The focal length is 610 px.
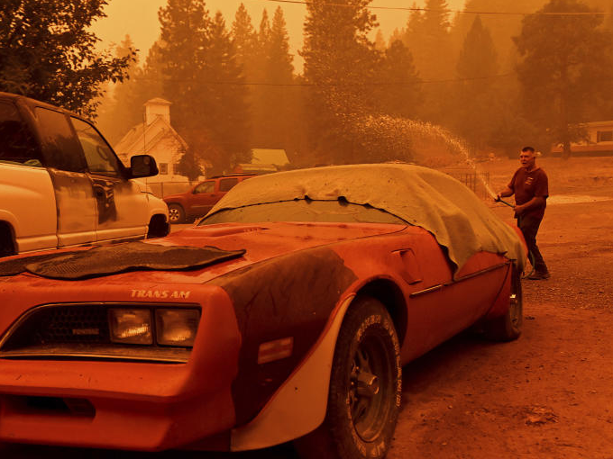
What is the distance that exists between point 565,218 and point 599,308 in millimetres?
11930

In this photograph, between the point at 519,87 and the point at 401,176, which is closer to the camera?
the point at 401,176

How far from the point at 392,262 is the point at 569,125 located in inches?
2306

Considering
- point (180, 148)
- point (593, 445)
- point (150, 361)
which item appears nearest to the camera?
point (150, 361)

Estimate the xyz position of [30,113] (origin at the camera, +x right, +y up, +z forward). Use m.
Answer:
(-2.14, 0.90, 4.67)

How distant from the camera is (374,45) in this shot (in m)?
56.9

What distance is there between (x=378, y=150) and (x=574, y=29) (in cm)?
2170

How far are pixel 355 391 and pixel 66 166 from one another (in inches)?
130

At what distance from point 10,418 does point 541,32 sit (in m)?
63.0

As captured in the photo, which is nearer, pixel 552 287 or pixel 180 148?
pixel 552 287

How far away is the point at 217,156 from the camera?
56553 mm

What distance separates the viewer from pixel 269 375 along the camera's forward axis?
221 centimetres

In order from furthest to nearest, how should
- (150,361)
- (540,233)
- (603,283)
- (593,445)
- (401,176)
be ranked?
(540,233) > (603,283) > (401,176) > (593,445) > (150,361)

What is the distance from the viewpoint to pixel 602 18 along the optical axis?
76.7 meters

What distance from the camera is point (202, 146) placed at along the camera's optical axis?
54.7 metres

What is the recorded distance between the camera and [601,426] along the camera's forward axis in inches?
123

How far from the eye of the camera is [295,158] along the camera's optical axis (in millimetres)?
69499

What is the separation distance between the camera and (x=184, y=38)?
55996 mm

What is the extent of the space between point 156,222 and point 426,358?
11.0 feet

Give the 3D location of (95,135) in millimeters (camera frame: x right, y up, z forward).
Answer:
(-1971, 878, 5631)

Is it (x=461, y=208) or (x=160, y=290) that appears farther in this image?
(x=461, y=208)

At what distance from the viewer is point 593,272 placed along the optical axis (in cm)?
792

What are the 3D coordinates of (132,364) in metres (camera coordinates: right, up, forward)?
(-0.58, -0.45, 2.04)
